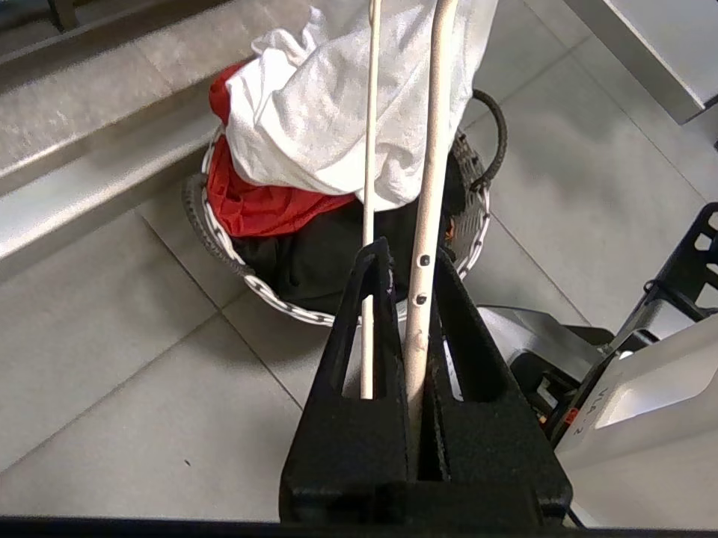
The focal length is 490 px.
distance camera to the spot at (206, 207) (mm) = 550
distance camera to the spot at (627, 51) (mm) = 1385
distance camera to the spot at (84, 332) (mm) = 770
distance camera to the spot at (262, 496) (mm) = 773
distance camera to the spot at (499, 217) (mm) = 1098
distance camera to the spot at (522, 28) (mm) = 1318
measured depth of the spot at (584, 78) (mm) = 1338
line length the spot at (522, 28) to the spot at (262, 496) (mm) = 1300
